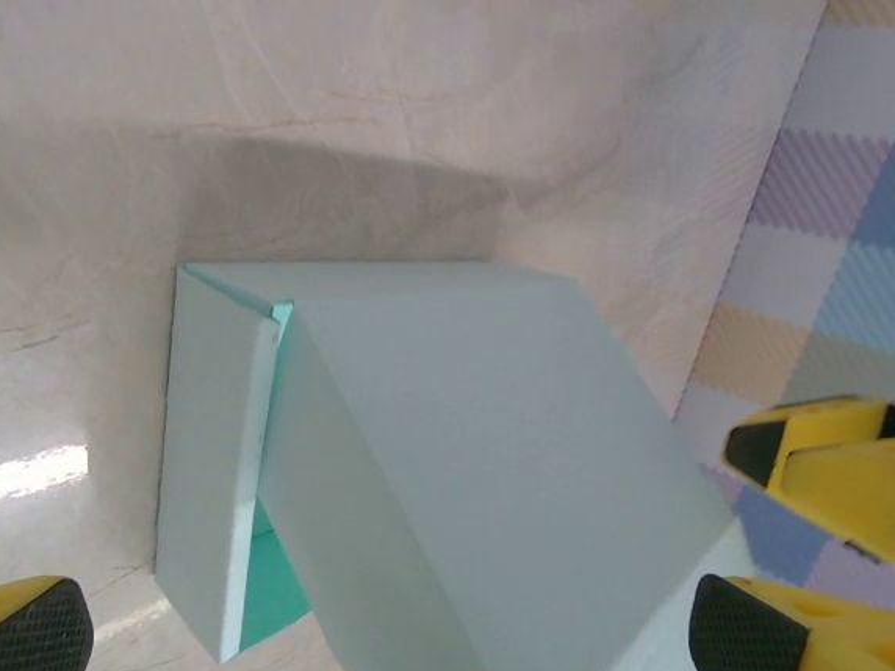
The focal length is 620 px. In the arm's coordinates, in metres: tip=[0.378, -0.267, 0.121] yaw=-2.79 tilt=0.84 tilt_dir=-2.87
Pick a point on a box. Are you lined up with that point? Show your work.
Box: at (456, 470)
Going straight down, the gripper lands at: (85, 387)
Gap right in the picture ≈ 0.046 m
Gap up in the picture ≈ -0.011 m
Picture right, in the arm's axes = (cos(yaw), sin(yaw)) = (cos(-2.79), sin(-2.79)) = (-0.939, -0.344)
Picture up, in the arm's axes = (-sin(yaw), cos(yaw)) = (0.344, -0.939)
Move = gap right × picture right + gap up × picture up = 0.046 × (-0.939, -0.344) + (-0.011) × (0.344, -0.939) = (-0.047, -0.005) m
Goal = tip + move = (0.378, -0.267) + (-0.047, -0.005) = (0.331, -0.272) m
Length of the move = √((-0.047)² + (-0.005)²) = 0.047 m
Lined up (within 0.02 m)? 0.047 ≥ 0.02, so no
